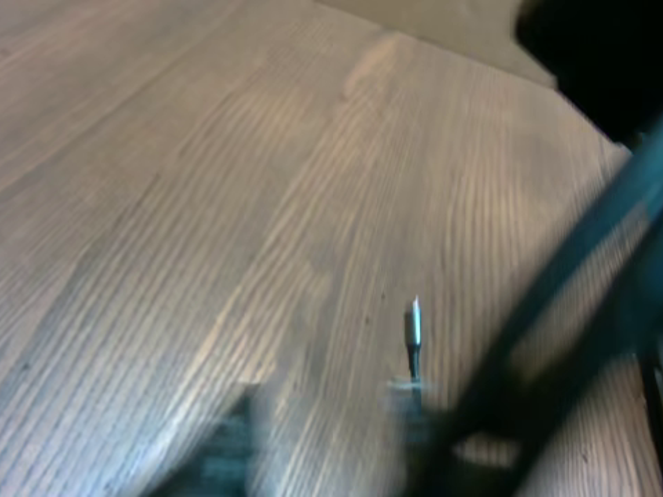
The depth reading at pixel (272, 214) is 428 mm.
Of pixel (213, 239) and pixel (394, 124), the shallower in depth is pixel (213, 239).
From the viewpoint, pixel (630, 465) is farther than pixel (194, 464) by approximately 286 mm.
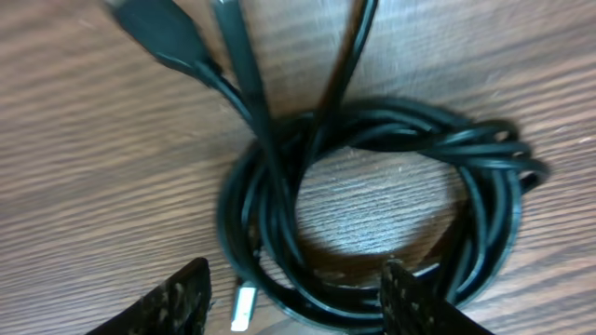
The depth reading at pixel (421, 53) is 114 mm.
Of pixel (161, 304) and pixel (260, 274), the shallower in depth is pixel (161, 304).
